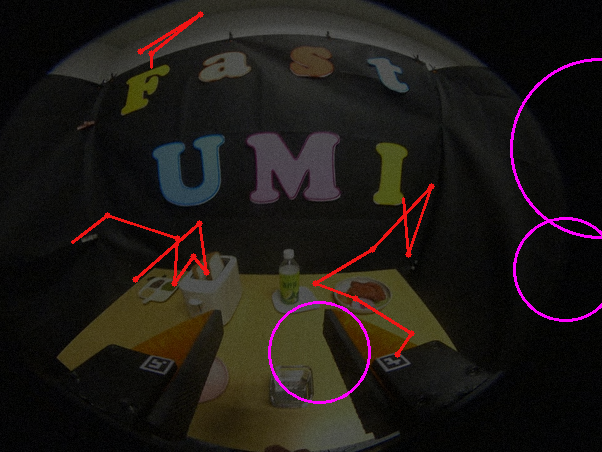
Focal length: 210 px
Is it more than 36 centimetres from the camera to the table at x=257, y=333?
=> Yes.
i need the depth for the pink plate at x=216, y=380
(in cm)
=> 29.5 centimetres.
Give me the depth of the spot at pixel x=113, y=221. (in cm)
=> 77.0 centimetres.
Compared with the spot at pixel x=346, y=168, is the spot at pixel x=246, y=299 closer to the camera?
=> Yes.
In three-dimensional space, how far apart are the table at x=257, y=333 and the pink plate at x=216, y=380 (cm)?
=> 20.9 centimetres.
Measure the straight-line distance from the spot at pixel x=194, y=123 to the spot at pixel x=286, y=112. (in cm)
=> 39.0 centimetres.
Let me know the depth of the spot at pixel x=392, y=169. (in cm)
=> 80.0 centimetres.
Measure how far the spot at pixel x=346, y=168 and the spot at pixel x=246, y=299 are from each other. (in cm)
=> 69.0 centimetres.
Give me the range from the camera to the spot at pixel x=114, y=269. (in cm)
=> 77.7 centimetres.
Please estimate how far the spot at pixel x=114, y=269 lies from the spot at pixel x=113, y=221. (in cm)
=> 32.2 centimetres.
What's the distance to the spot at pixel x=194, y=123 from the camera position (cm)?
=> 68.3 centimetres.
